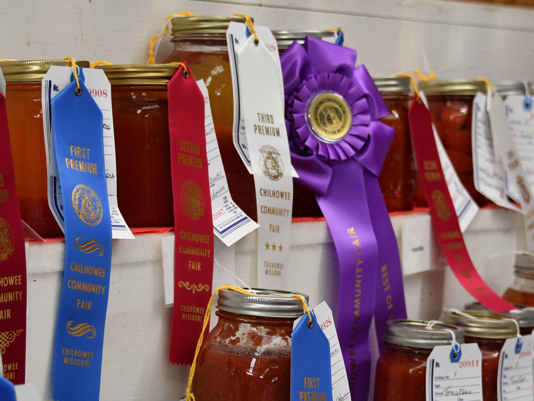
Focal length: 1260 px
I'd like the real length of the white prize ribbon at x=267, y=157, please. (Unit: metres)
0.198 meters.
